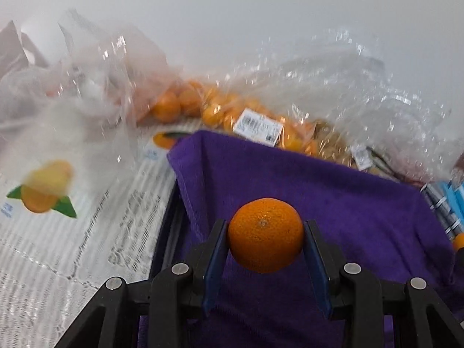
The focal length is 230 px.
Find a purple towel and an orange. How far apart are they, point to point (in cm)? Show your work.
Purple towel: at (266, 332), depth: about 12.0 cm
Orange: at (266, 230), depth: about 10.6 cm
Gap in the image plane: about 7.7 cm
Depth gap = 12.0 - 10.6 = 1.4 cm
Distance = sqrt(gap in the image plane^2 + depth gap^2) = sqrt(7.7^2 + 1.4^2) = 7.8 cm
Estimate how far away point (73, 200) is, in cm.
14.1
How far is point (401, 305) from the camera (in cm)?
6.0
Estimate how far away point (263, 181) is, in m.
0.233
